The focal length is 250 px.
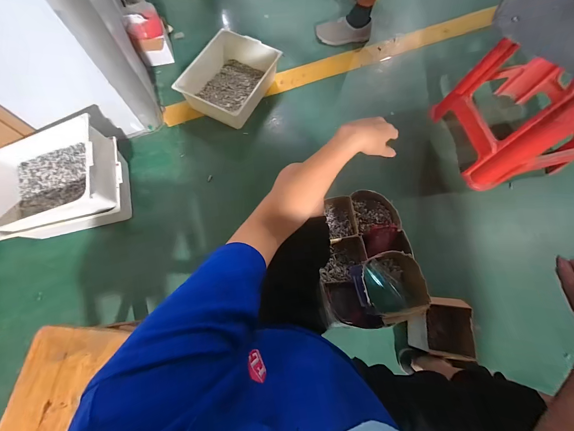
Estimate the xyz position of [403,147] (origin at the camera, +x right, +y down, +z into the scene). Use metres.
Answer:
(0.493, -0.288, 1.076)

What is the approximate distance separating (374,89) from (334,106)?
0.586ft

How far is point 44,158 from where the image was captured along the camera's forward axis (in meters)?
0.83

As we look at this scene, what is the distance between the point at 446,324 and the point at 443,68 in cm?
104.3

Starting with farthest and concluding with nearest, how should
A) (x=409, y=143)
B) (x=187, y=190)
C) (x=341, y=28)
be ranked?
(x=341, y=28), (x=409, y=143), (x=187, y=190)

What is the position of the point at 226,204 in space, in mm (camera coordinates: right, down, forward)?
(-227, -41, 954)

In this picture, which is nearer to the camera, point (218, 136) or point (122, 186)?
point (122, 186)

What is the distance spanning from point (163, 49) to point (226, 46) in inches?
10.38

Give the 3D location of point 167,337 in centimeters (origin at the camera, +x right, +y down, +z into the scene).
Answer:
(-9.5, 9.7, 20.2)

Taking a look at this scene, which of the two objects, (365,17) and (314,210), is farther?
(365,17)

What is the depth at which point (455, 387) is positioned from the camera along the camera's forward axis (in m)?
0.45

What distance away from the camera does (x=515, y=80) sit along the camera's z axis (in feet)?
3.42

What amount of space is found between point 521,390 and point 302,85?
3.777 feet

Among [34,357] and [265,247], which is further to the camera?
[34,357]

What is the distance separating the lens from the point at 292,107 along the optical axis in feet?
3.72

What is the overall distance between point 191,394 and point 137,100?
37.88 inches

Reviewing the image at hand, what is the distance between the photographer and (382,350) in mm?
786

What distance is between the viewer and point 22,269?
91.9 cm

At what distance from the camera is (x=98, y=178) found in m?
0.72

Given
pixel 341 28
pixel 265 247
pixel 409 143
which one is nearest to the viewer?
pixel 265 247

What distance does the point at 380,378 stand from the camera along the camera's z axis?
480 millimetres

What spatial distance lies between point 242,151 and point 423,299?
2.456 feet

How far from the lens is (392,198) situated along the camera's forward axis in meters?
1.16
